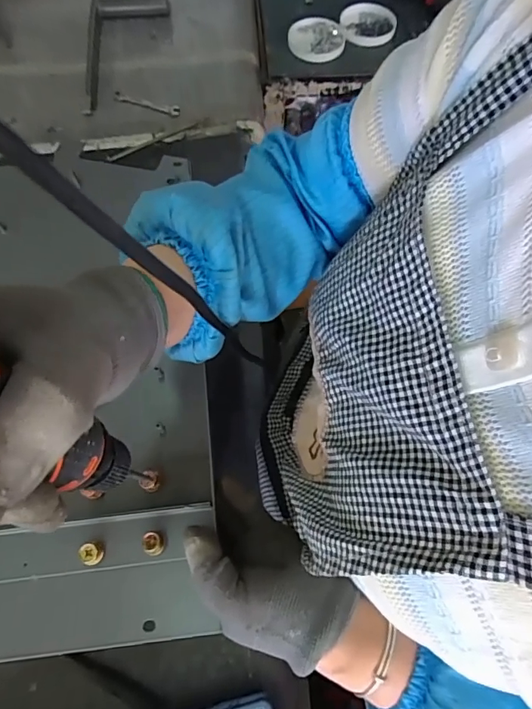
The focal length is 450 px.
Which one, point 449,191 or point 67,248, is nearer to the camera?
point 449,191

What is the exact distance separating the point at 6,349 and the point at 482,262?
194 mm

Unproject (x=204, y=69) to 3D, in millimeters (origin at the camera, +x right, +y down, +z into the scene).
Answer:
(-112, -516, 827)

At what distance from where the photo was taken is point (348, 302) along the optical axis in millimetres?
257

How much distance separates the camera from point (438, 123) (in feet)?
0.75

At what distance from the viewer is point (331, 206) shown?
0.30 meters

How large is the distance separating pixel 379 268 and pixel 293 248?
92mm

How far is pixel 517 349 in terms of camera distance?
0.601 feet

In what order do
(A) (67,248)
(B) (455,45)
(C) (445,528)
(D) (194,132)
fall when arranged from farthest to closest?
(D) (194,132), (A) (67,248), (B) (455,45), (C) (445,528)

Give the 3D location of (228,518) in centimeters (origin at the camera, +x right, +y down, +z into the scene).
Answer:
(-3.0, 13.2, 36.4)

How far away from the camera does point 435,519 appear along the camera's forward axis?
196mm

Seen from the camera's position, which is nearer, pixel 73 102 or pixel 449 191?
pixel 449 191

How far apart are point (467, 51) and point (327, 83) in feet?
2.34

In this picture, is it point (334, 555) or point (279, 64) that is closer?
point (334, 555)

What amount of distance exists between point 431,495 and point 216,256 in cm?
16.1

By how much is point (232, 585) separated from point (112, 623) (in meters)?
0.10

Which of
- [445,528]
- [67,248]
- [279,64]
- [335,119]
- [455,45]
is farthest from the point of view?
[279,64]

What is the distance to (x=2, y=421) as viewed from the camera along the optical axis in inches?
5.44

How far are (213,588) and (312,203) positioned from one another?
26.5 cm

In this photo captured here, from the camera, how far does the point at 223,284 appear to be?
254 millimetres

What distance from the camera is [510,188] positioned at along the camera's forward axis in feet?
0.63

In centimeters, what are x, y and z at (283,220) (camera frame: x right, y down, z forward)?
(1.2, -9.0, 30.6)

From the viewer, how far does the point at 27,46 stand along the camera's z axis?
943mm
